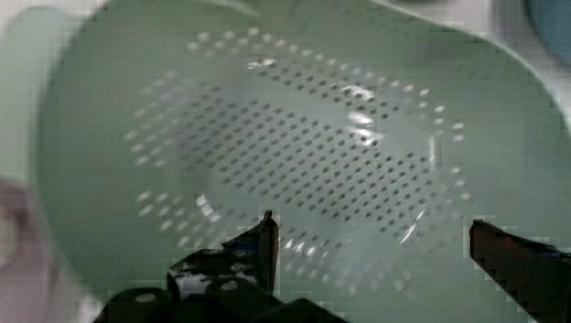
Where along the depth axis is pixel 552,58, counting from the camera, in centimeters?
30.6 centimeters.
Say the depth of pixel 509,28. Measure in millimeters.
309 millimeters.
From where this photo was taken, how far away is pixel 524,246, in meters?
0.136 meters.
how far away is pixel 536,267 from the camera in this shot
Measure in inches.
5.1 inches.
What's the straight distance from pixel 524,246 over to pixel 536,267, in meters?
0.009 meters.
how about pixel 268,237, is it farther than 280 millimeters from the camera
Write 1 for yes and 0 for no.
0
